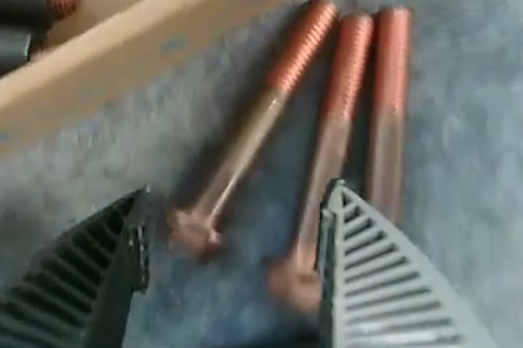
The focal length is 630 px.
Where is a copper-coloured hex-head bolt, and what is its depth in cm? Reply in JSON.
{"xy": [194, 223], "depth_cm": 16.0}
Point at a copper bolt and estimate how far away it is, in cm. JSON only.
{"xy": [395, 21], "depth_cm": 16.7}
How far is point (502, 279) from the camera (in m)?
0.166
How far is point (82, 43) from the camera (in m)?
0.125
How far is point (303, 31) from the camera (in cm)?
16.9
